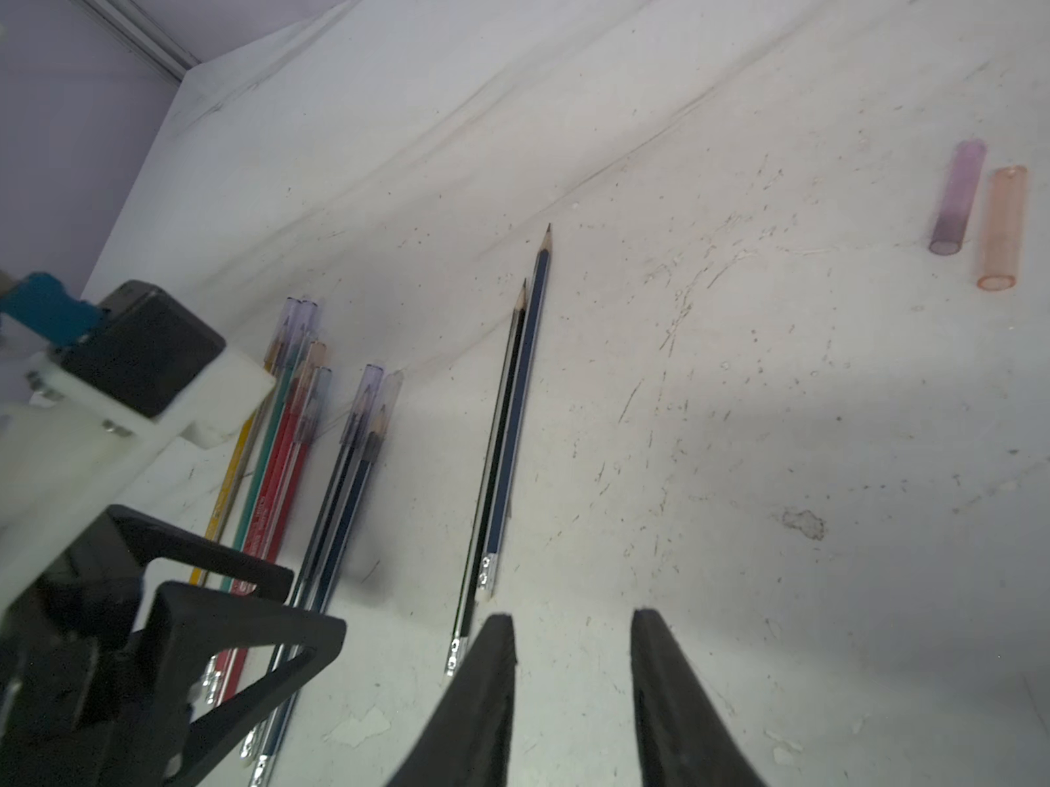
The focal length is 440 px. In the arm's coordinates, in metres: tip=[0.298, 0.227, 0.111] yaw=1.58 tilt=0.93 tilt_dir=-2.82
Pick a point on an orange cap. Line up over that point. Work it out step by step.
Orange cap: at (1002, 228)
Spot straight below the gripper: (658, 613)
Error right in the image ≈ 0.143 m
Error up in the image ≈ 0.129 m
Image right, in the arm's axes = (cos(yaw), sin(yaw)) = (cos(1.58), sin(1.58)) = (-0.009, 1.000)
Image up, in the arm's axes = (-sin(yaw), cos(yaw)) = (-1.000, -0.009)
Move = error right · image right + error up · image up = 0.143 · (-0.009, 1.000) + 0.129 · (-1.000, -0.009) = (-0.130, 0.142) m
Goal = tip + move = (0.298, 0.227) + (-0.130, 0.142) = (0.168, 0.369) m
Length of the move = √((-0.130)² + 0.142²) = 0.193 m
Lined up to begin with (within 0.02 m)? 0.193 ≥ 0.02, so no
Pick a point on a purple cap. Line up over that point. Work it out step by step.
Purple cap: at (956, 198)
Spot straight below the gripper: (658, 613)
Error right in the image ≈ 0.134 m
Error up in the image ≈ 0.147 m
Image right, in the arm's axes = (cos(yaw), sin(yaw)) = (cos(1.58), sin(1.58)) = (-0.009, 1.000)
Image up, in the arm's axes = (-sin(yaw), cos(yaw)) = (-1.000, -0.009)
Move = error right · image right + error up · image up = 0.134 · (-0.009, 1.000) + 0.147 · (-1.000, -0.009) = (-0.148, 0.133) m
Goal = tip + move = (0.298, 0.227) + (-0.148, 0.133) = (0.150, 0.360) m
Length of the move = √((-0.148)² + 0.133²) = 0.199 m
Lined up to begin with (within 0.02 m)? 0.199 ≥ 0.02, so no
